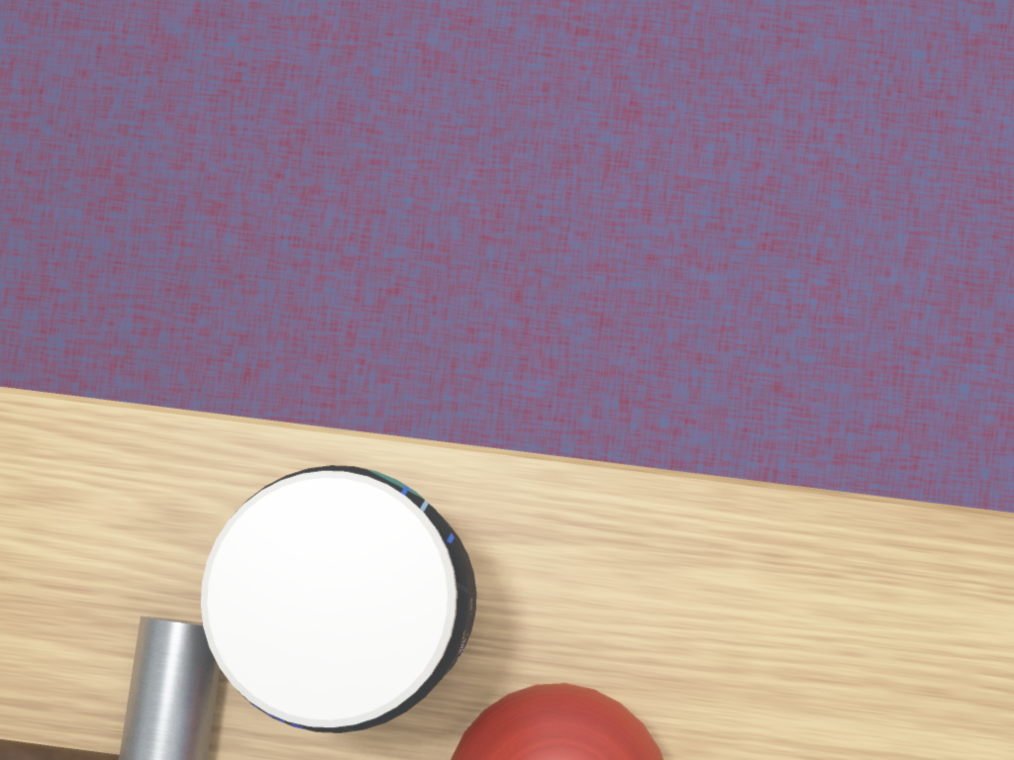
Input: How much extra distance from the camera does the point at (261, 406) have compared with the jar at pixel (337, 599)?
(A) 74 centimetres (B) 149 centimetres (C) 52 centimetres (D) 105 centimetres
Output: A
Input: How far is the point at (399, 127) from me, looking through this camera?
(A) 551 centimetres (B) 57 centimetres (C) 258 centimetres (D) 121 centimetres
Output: D
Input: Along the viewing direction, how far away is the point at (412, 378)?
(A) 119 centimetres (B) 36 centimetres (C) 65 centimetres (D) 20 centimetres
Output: A
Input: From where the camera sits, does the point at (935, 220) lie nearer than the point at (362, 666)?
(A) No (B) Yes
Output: A
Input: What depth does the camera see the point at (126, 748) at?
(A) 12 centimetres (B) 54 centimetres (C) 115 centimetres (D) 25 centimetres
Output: B
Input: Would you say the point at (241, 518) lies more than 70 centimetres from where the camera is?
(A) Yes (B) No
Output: B
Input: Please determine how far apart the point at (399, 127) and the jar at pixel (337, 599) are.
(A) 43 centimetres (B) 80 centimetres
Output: B
